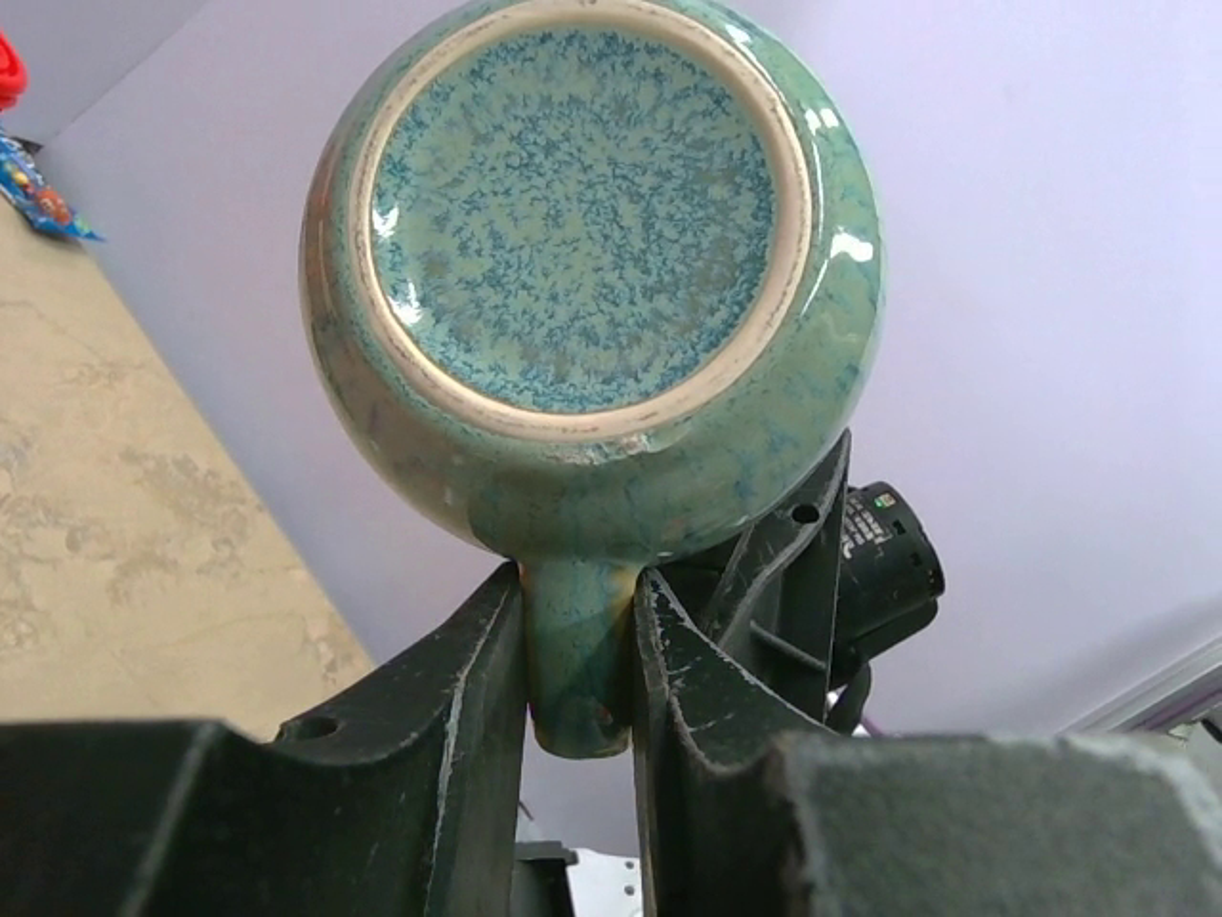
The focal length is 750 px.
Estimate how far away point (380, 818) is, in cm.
5.0
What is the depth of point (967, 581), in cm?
66.4
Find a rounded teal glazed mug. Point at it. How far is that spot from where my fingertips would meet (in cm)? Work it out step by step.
Where the fingertips would meet: at (582, 588), depth: about 14.8 cm
Rounded teal glazed mug: at (592, 249), depth: about 10.7 cm
Ahead = object depth - fingertip depth = 10.7 - 14.8 = -4.1 cm
Right of the fingertips: about 0.4 cm
Down from the fingertips: about -5.5 cm
Straight-line distance = sqrt(ahead^2 + right^2 + down^2) = sqrt((-4.1)^2 + 0.4^2 + (-5.5)^2) = 6.9 cm
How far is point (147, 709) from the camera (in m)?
0.447
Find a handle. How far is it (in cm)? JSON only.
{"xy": [579, 600], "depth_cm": 11.5}
